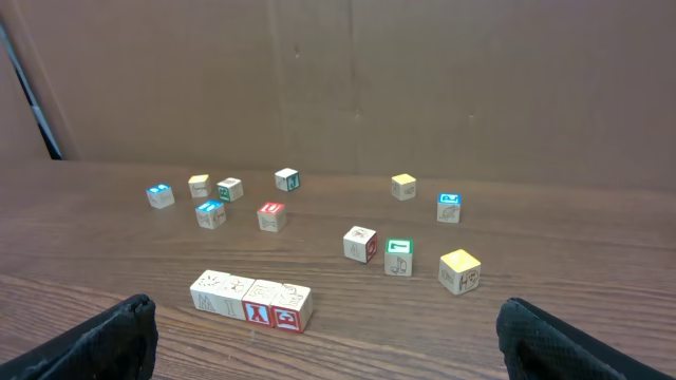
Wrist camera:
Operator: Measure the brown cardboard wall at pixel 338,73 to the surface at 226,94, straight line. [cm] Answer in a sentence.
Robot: The direct distance between the brown cardboard wall at pixel 338,73 and the surface at 226,94 works out to 23.6 cm.
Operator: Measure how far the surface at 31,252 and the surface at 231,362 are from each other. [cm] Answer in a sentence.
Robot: distance from the surface at 31,252 to the surface at 231,362 is roughly 39.5 cm
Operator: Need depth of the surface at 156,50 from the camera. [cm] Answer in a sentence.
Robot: The scene depth at the surface at 156,50 is 68.3 cm.
